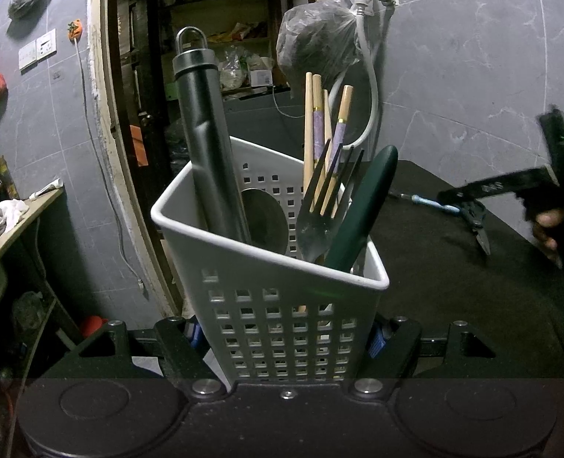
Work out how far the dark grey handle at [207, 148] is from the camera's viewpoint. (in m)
0.118 m
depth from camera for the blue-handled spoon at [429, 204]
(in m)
0.450 m
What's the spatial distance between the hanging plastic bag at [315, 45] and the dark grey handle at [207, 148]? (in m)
0.639 m
